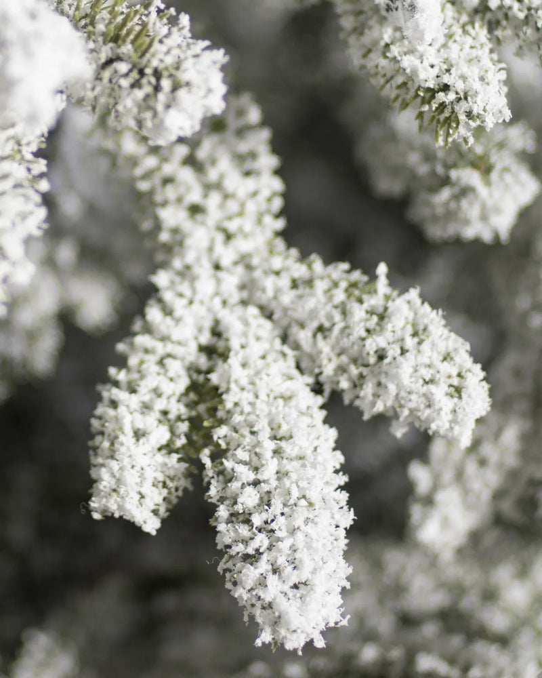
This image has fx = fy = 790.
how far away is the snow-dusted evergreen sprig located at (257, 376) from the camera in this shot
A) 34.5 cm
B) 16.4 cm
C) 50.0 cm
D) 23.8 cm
D)
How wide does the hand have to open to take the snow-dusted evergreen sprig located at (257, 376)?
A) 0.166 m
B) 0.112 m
B)
